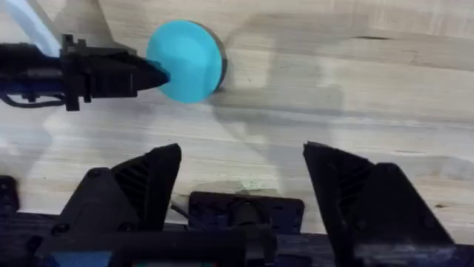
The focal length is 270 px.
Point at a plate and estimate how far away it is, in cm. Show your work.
Position in the image: (188, 60)
Edge pixels: (171, 21), (204, 97)
Apparent size = sqrt((204 - 171)^2 + (97 - 21)^2) = 83 px
Actual size: about 11.5 cm
Distance = focal length * actual size / apparent size = 270 * 11.5 / 83 = 37.4 cm
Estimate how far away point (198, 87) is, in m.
0.401
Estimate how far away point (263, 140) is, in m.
0.440
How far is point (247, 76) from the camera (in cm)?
40.9
